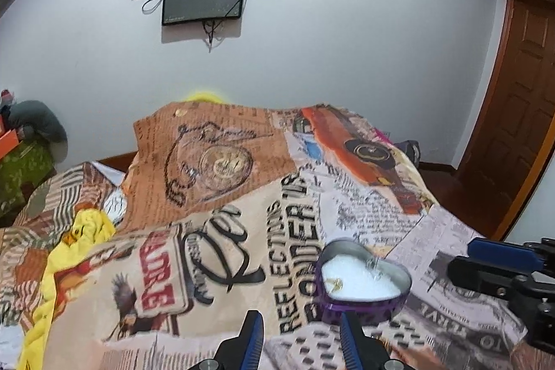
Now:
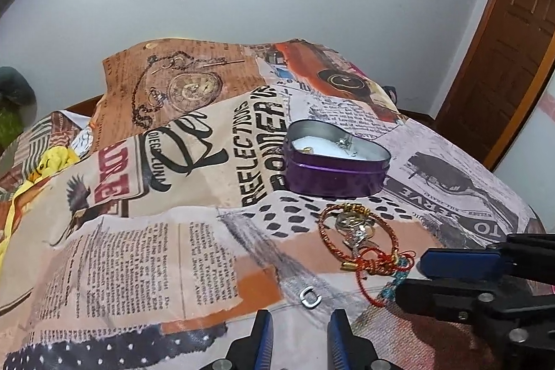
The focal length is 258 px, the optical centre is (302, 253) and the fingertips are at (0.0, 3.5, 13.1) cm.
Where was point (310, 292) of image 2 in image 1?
out of view
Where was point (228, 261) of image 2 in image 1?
out of view
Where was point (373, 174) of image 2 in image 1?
[396, 299]
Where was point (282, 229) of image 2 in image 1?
[315, 365]
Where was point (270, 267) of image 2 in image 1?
out of view
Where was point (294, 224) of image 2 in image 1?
[325, 361]
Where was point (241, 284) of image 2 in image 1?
out of view
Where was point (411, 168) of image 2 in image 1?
[431, 276]
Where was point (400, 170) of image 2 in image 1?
[420, 281]
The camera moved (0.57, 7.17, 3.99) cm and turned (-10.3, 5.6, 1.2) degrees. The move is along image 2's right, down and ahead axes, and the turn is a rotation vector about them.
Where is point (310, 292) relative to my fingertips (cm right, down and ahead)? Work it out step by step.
Same point in image 1: out of view, so can't triangulate
Depth: about 13.8 cm
Right of the camera = (x - centre x) * depth / focal length = (310 - 302) * 13.8 / 258 = 0.4 cm
Down from the camera = (y - centre y) * depth / focal length = (292 - 253) * 13.8 / 258 = 2.1 cm
Offset = (right, down, depth) - fingertips = (0.4, 2.1, 13.8) - (0.0, 3.5, 13.1) = (0.4, -1.4, 0.7) cm
Is that point where the fingertips would close? maybe
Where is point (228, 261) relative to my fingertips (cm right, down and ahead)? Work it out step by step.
Same point in image 1: out of view, so can't triangulate
Depth: about 16.0 cm
Right of the camera: about -4.8 cm
Down from the camera: about 0.5 cm
Offset = (right, down, depth) - fingertips = (-4.8, 0.5, 16.0) - (0.0, 3.5, 13.1) = (-4.8, -3.0, 2.9) cm
Is that point where the fingertips would close? no
